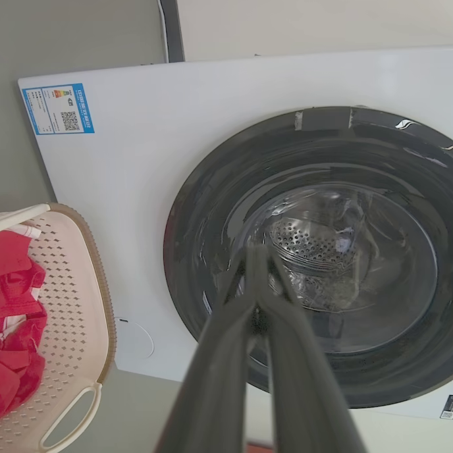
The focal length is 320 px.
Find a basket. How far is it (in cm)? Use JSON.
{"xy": [46, 407], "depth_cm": 42.0}
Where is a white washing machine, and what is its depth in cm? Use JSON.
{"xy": [432, 168], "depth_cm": 38.5}
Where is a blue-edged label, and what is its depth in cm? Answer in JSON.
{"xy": [58, 105], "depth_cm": 43.4}
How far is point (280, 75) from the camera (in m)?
0.38
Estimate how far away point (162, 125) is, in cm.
42.5
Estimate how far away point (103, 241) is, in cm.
52.0
